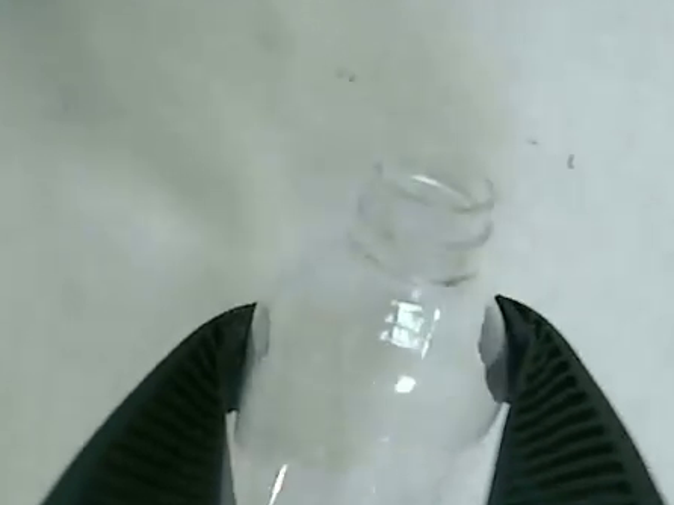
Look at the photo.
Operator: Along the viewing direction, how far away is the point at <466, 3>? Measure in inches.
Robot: 4.6
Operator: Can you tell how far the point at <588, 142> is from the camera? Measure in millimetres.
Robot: 124
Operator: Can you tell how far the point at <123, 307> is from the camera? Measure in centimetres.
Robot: 16.1
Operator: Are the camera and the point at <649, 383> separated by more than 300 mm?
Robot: No.
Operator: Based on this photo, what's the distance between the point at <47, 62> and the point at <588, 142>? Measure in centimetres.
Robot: 10.5
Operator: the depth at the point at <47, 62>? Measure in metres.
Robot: 0.138
